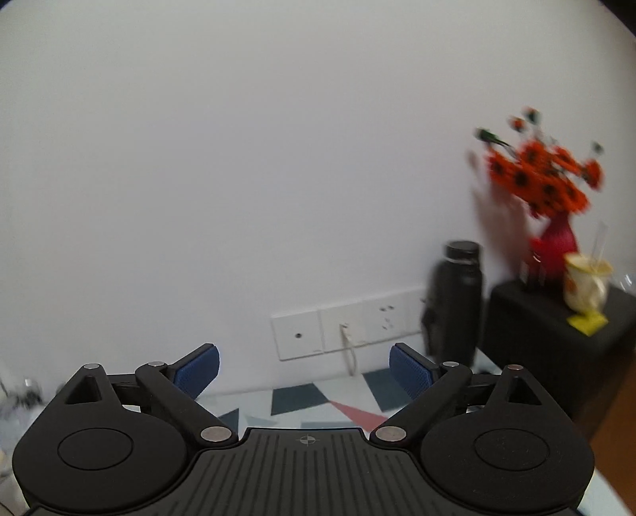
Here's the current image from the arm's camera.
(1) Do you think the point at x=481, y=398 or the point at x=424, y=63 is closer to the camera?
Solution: Pretty sure it's the point at x=481, y=398.
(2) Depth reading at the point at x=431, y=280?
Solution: That's 0.519 m.
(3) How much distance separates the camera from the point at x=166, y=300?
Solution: It's about 0.501 m away.
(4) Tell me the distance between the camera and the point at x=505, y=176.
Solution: Roughly 0.401 m from the viewpoint.
